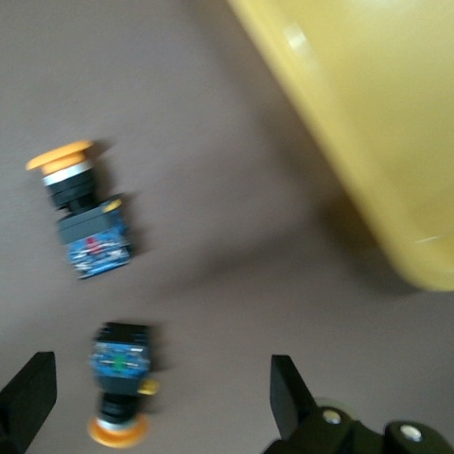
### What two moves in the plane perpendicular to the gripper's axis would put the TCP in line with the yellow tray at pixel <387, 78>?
Right by 5.1 inches, then up by 5.6 inches.

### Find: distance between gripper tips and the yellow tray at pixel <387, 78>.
8.1 inches.

